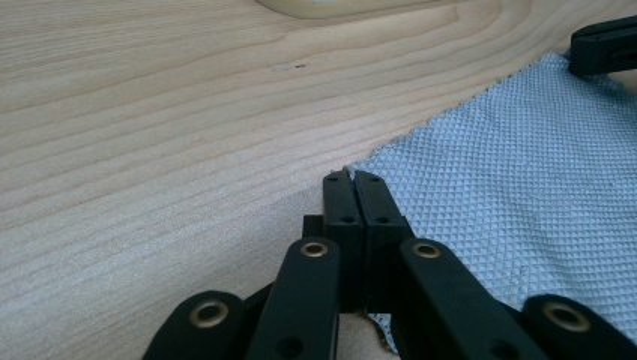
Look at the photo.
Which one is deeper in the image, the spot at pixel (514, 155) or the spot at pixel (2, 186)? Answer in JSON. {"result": "spot at pixel (514, 155)"}
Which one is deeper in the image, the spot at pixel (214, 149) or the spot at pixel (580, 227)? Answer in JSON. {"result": "spot at pixel (580, 227)"}
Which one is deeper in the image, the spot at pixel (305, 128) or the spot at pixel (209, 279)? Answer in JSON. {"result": "spot at pixel (305, 128)"}
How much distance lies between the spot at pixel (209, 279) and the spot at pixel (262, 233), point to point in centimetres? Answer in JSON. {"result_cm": 2.1}
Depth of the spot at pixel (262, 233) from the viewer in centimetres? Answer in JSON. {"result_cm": 10.7}
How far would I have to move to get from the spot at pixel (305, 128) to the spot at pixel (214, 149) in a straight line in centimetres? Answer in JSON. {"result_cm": 3.8}
